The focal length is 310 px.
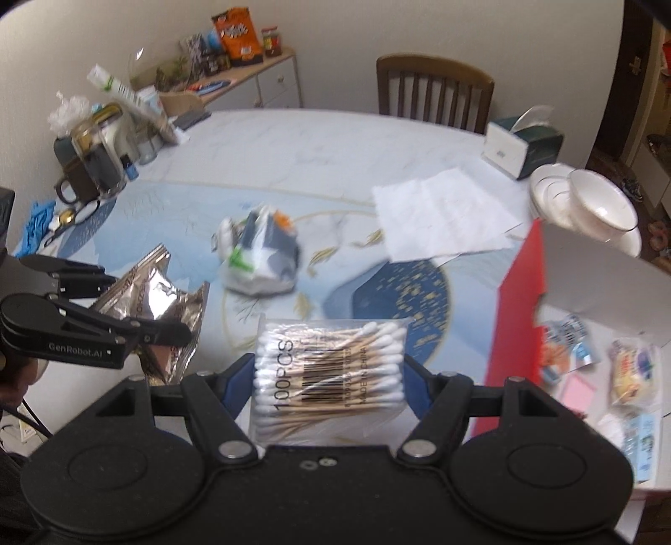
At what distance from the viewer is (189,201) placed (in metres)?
0.466

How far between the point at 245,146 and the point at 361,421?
57.6 cm

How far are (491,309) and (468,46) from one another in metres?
1.068

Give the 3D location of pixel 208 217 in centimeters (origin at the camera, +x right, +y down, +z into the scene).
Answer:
(-17.8, -10.2, 43.3)

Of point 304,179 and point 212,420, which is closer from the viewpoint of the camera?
point 212,420

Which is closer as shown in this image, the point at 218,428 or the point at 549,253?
the point at 218,428

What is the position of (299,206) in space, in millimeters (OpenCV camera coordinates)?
(-40, -111, 424)

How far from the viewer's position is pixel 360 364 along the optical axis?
0.129 meters

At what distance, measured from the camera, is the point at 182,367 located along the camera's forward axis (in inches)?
8.14

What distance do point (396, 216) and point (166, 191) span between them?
15.96 inches

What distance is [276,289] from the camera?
1.056 feet

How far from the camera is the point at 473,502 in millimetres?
39

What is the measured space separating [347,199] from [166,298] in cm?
29.1

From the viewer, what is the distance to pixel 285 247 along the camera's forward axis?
1.130ft

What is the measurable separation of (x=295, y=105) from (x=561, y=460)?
142.9cm

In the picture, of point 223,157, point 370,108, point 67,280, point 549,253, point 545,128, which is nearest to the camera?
point 67,280

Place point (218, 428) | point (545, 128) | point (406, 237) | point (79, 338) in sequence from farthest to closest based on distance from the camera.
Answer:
point (545, 128), point (406, 237), point (79, 338), point (218, 428)

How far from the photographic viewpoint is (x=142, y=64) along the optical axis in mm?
691

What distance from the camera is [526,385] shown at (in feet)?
0.255

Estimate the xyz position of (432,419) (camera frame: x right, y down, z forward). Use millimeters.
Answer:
(25, 32, 68)

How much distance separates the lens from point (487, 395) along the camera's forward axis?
8.2 cm

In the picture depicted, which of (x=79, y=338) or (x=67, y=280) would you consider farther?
(x=67, y=280)

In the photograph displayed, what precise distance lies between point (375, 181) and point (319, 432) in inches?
15.58
